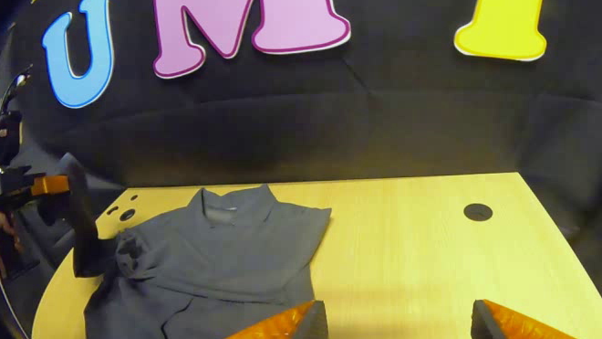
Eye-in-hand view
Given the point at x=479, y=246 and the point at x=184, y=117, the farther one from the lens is the point at x=184, y=117.
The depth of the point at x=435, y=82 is 41.1 cm.
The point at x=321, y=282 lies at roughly 39.2 cm from the camera.
